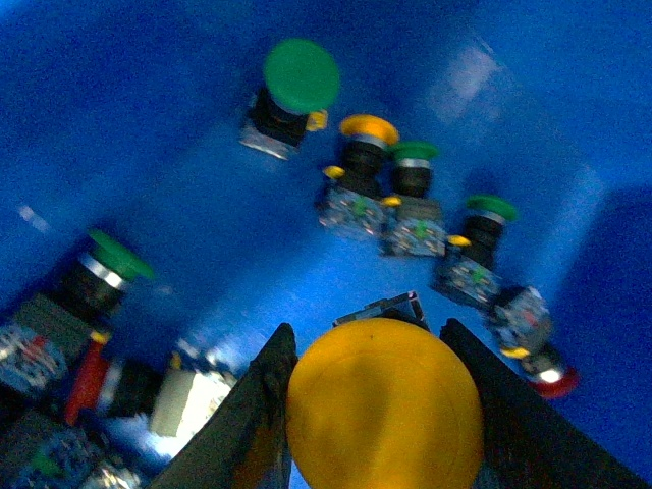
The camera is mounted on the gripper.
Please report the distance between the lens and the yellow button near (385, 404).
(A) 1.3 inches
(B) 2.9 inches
(B)
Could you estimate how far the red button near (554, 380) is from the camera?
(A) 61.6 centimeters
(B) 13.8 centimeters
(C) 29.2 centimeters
(C)
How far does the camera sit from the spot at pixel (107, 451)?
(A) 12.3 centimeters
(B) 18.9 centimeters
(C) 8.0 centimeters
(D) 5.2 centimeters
(B)
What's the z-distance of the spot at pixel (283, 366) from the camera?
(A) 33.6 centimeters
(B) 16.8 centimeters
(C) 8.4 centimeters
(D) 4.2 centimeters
(C)
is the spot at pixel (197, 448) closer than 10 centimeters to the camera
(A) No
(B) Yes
(B)
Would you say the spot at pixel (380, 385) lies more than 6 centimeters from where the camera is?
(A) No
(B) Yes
(B)
